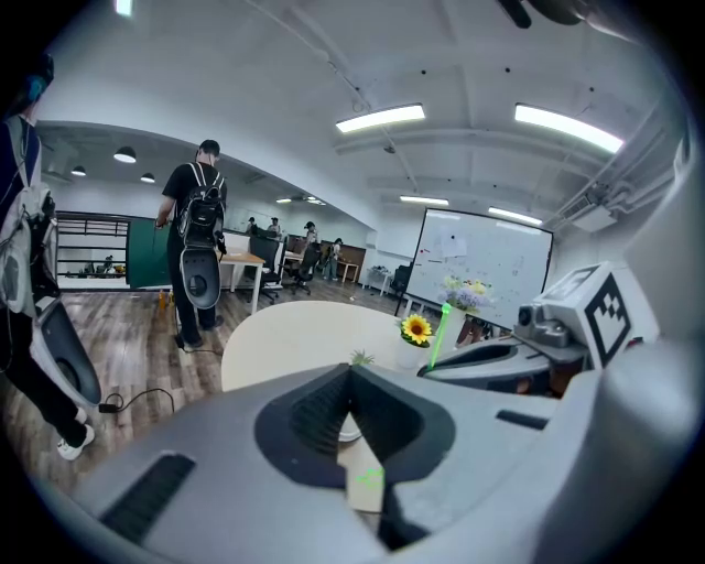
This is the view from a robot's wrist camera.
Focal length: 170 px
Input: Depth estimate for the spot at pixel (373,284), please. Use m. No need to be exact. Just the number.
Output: 5.27
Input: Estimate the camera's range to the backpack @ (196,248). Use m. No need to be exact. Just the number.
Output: 0.89
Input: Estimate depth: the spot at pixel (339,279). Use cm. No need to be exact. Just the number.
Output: 551
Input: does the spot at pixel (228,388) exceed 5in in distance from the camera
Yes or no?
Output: yes
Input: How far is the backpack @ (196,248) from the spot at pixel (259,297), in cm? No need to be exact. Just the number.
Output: 165
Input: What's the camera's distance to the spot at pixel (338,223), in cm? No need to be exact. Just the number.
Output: 535
